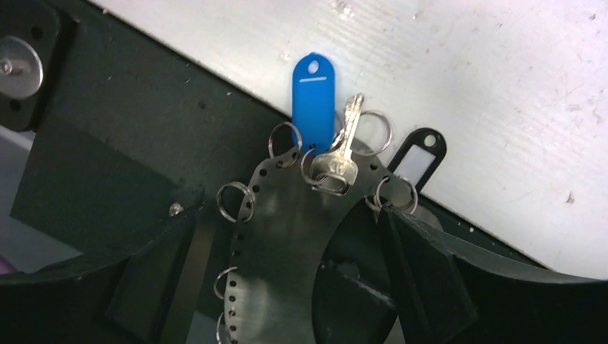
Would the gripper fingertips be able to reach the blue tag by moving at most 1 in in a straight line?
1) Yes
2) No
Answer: 2
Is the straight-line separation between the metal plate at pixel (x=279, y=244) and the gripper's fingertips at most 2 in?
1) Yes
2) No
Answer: 1
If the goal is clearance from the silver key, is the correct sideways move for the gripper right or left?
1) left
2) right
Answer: 1
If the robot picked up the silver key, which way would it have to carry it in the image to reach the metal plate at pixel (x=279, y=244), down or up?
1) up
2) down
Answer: 2
